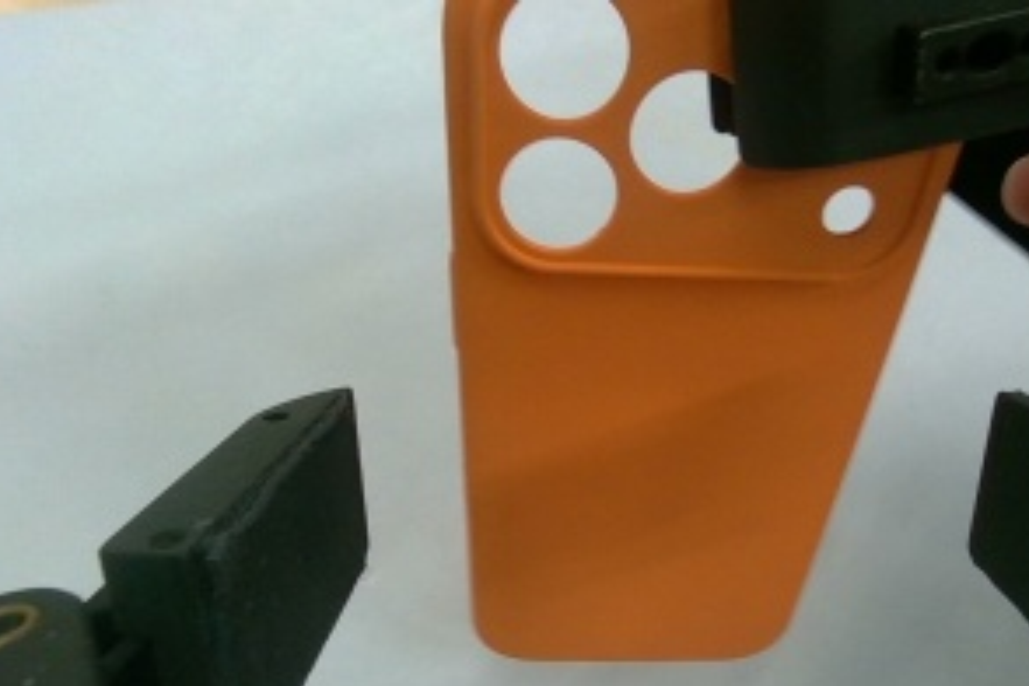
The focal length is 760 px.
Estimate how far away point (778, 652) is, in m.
0.241
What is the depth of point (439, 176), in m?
0.308
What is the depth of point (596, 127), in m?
0.104
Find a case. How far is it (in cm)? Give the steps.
Position in the image: (656, 456)
Opposite edges: (456, 330), (894, 330)
Size in pixels = 894 - 456 = 438 px
True size ≈ 7.4 cm
Distance = focal length · true size / size in pixels = 760 · 7.4 / 438 = 12.8 cm
